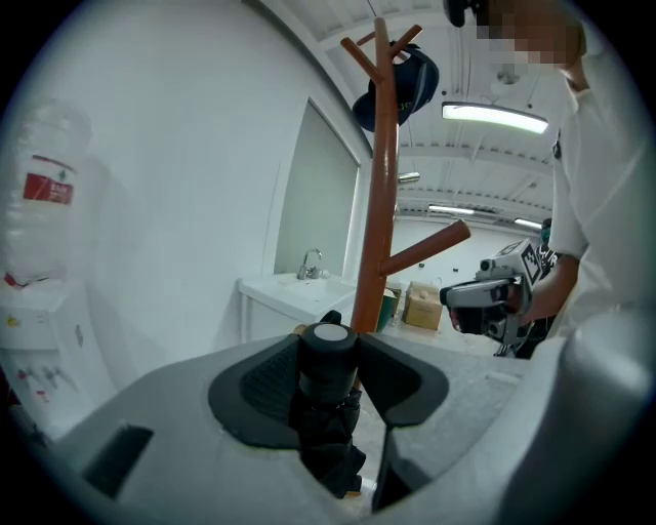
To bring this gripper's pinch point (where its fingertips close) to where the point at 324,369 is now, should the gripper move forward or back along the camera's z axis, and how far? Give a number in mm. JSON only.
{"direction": "back", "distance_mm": 26}

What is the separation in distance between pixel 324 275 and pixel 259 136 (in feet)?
4.103

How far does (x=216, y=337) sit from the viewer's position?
0.710 m

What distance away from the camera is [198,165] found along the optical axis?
520mm

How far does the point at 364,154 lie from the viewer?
2175mm

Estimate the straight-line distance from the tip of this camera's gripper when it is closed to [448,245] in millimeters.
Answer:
119

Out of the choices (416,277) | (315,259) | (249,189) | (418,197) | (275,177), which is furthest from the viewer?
(416,277)

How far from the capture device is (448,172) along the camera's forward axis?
7.872 ft

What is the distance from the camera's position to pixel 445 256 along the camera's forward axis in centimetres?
443.3

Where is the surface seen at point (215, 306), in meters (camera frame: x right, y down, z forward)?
(-0.601, 0.245, 0.703)

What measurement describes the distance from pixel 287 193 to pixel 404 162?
8.688ft

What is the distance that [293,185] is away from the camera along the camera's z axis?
3.949 ft

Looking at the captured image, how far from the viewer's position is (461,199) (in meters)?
2.999

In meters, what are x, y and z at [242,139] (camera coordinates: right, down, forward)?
(-0.475, -0.666, 0.663)

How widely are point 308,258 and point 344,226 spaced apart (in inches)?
40.16

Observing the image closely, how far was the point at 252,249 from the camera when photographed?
865 mm

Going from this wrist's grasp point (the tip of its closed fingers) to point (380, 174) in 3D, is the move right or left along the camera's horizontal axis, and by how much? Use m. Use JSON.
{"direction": "right", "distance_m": 0.054}

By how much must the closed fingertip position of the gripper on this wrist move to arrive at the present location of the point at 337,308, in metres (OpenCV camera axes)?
(0.039, 0.190, 0.654)

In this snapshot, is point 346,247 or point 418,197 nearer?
point 346,247

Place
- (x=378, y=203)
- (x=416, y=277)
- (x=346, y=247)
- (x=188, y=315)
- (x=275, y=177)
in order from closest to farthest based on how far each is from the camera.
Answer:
(x=378, y=203) → (x=188, y=315) → (x=275, y=177) → (x=346, y=247) → (x=416, y=277)

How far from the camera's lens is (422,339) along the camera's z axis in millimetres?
2003

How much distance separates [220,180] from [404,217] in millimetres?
5529

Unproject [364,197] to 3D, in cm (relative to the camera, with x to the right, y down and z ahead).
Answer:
(59.7, -105.0, 244.1)

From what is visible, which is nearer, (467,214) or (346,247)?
(346,247)

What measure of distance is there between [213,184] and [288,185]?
63.6 cm

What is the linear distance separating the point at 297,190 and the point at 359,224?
1406 millimetres

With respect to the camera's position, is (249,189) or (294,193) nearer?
(249,189)
